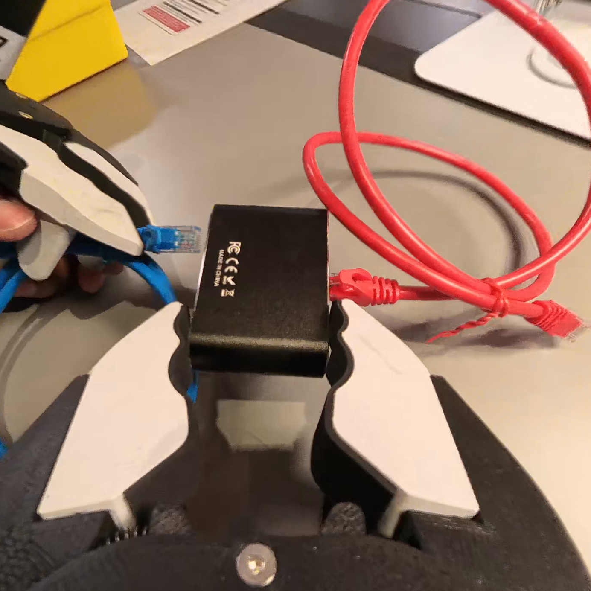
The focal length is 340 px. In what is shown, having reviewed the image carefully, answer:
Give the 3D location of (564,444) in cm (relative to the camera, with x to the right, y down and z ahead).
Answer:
(11.3, 6.5, 15.4)

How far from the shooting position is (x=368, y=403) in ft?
0.268

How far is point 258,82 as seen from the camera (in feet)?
1.181

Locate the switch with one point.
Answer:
(262,286)

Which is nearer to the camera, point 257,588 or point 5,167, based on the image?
point 257,588

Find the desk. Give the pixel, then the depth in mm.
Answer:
(245, 130), 316 mm

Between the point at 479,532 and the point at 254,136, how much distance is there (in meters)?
0.315

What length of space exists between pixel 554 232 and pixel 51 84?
500 millimetres

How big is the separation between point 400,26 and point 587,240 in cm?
30.3

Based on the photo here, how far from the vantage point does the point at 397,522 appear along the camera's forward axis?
0.061m

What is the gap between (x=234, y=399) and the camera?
0.573ft

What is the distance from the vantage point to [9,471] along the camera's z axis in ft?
0.191

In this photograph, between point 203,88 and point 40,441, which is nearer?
point 40,441

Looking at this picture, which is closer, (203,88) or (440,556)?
(440,556)

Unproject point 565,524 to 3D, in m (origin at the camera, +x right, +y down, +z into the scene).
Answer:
(0.104, 0.090, 0.137)

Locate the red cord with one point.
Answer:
(475, 166)

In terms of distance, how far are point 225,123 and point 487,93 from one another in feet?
0.701

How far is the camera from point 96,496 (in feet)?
0.183

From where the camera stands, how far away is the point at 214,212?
0.151 meters

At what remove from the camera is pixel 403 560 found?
0.159 feet
